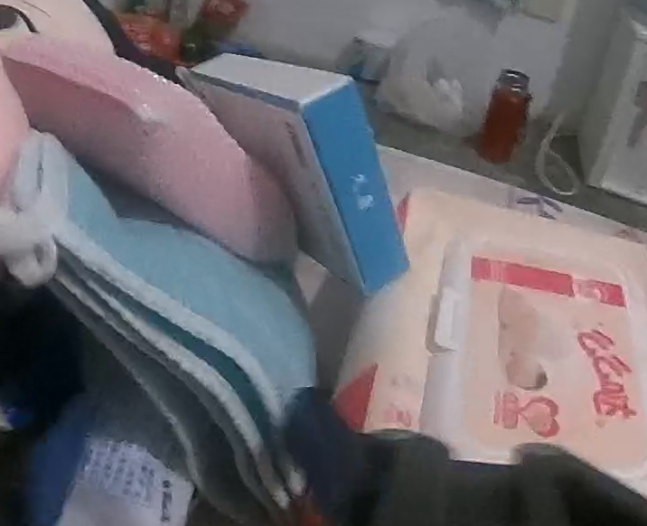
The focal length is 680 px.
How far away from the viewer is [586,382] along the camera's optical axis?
20.9 centimetres

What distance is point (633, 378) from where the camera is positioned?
0.697ft

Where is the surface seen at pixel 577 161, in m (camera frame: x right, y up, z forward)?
(0.599, 0.229, 1.493)

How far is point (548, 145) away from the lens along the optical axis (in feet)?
4.986

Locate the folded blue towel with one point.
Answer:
[178,315]

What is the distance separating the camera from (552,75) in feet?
5.178

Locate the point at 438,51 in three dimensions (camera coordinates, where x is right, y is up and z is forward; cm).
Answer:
(28.1, 48.5, 152.3)

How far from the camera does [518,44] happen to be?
1.562m

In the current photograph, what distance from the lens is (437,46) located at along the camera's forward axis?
1525 millimetres

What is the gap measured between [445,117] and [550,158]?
26.1 cm

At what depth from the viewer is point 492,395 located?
0.202 metres

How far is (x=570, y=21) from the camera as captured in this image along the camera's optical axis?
1.494m
